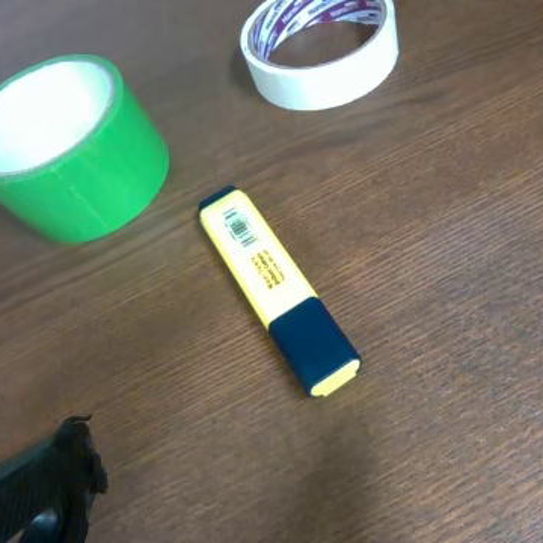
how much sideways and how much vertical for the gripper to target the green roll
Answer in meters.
0.156 meters left and 0.036 meters up, roughly.

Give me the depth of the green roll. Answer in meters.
Depth: 0.278 meters.

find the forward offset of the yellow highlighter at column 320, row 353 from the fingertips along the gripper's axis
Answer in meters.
I'd say 0.085 meters.

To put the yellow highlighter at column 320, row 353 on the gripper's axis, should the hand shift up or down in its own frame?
The gripper should go down.

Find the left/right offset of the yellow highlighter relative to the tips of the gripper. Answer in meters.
0.007 meters left, roughly.

